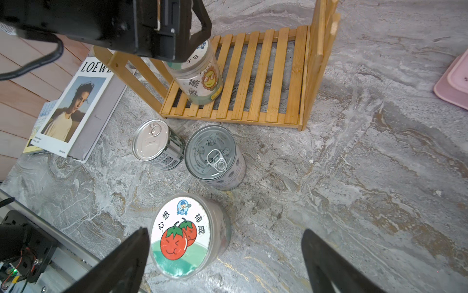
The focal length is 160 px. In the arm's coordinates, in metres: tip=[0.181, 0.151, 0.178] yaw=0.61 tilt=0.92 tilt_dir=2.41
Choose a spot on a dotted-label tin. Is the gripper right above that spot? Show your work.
Dotted-label tin: pixel (213, 157)
Where the gripper would land: (258, 229)
Error right in the picture: about -0.043 m
Error up in the picture: about 0.084 m
Picture right, in the arm's axes = (cos(yaw), sin(yaw)) = (cos(0.61), sin(0.61)) = (0.820, 0.573)
Picture up, in the arm's axes = (-sin(yaw), cos(yaw)) = (-0.573, 0.820)
Move = error right * picture right + error up * picture up = -0.043 * (0.820, 0.573) + 0.084 * (-0.573, 0.820) = (-0.083, 0.044) m
Goal = tip + move = (0.181, 0.151) + (-0.083, 0.044) = (0.098, 0.195) m
Length of the move = sqrt((-0.083)^2 + 0.044^2) = 0.094 m
Lined up (within 0.02 m)? 0.094 >= 0.02, so no
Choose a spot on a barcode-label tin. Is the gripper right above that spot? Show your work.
Barcode-label tin: pixel (157, 144)
Where the gripper would land: (258, 229)
Error right in the picture: about -0.153 m
Error up in the picture: about 0.123 m
Picture right, in the arm's axes = (cos(yaw), sin(yaw)) = (cos(0.61), sin(0.61)) = (0.820, 0.573)
Picture up, in the arm's axes = (-sin(yaw), cos(yaw)) = (-0.573, 0.820)
Move = error right * picture right + error up * picture up = -0.153 * (0.820, 0.573) + 0.123 * (-0.573, 0.820) = (-0.196, 0.013) m
Goal = tip + move = (0.181, 0.151) + (-0.196, 0.013) = (-0.015, 0.164) m
Length of the move = sqrt((-0.196)^2 + 0.013^2) = 0.196 m
Lined up (within 0.02 m)? 0.196 >= 0.02, so no
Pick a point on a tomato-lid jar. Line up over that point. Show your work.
Tomato-lid jar: pixel (187, 235)
Where the gripper would land: (258, 229)
Error right in the picture: about -0.069 m
Error up in the picture: about -0.004 m
Picture right, in the arm's axes = (cos(yaw), sin(yaw)) = (cos(0.61), sin(0.61)) = (0.820, 0.573)
Picture up, in the arm's axes = (-sin(yaw), cos(yaw)) = (-0.573, 0.820)
Move = error right * picture right + error up * picture up = -0.069 * (0.820, 0.573) + (-0.004) * (-0.573, 0.820) = (-0.054, -0.043) m
Goal = tip + move = (0.181, 0.151) + (-0.054, -0.043) = (0.127, 0.108) m
Length of the move = sqrt((-0.054)^2 + (-0.043)^2) = 0.069 m
Lined up already (within 0.02 m)? 0.069 >= 0.02, so no
